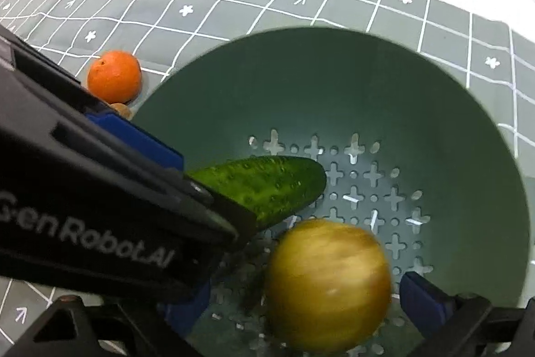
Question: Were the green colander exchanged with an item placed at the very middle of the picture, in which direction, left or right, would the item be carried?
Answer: right

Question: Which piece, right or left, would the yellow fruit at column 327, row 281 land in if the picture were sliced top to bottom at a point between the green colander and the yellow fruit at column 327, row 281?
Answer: left

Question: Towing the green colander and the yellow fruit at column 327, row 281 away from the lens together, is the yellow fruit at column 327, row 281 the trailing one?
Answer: yes

